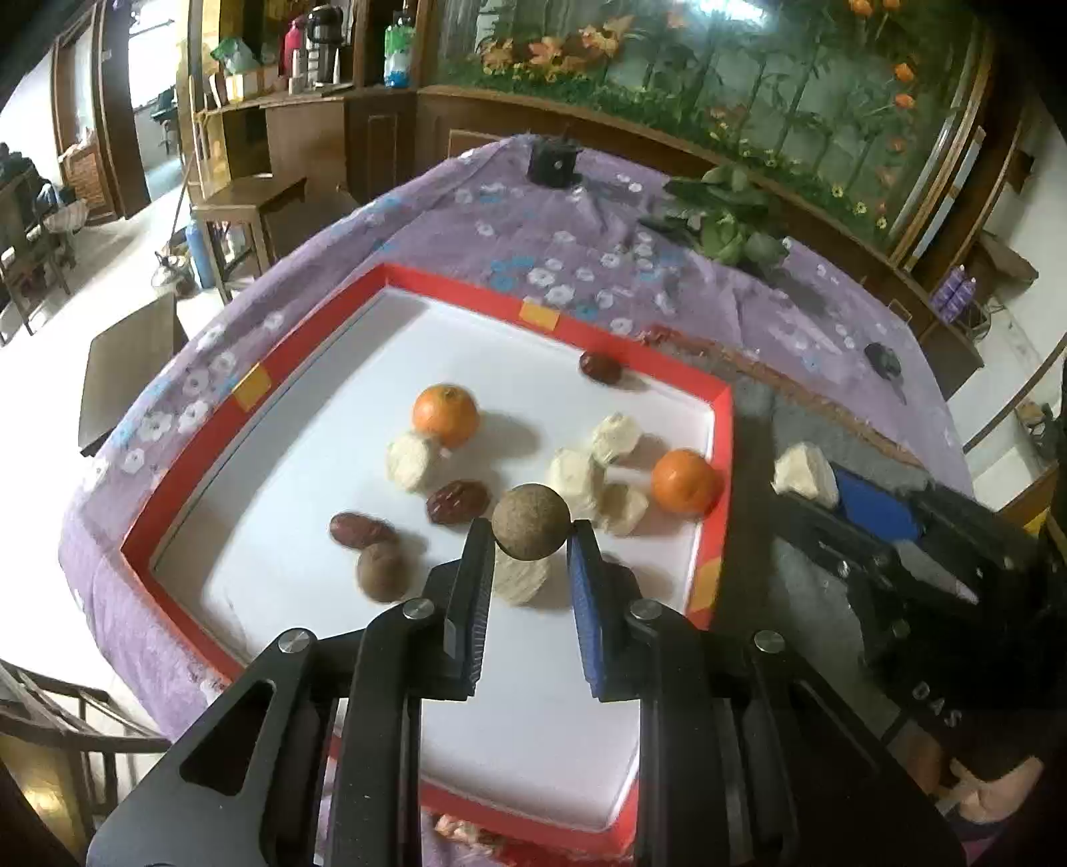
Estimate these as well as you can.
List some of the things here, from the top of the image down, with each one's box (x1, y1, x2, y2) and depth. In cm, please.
1. small black pot: [527, 137, 582, 189], 44.0 cm
2. green leafy plant: [642, 166, 788, 270], 37.9 cm
3. wooden stool: [192, 176, 306, 303], 91.8 cm
4. white tray with red border: [123, 265, 732, 854], 16.2 cm
5. red dried date: [580, 351, 623, 385], 25.4 cm
6. red dried date: [427, 480, 490, 525], 18.0 cm
7. red dried date: [329, 512, 398, 550], 16.4 cm

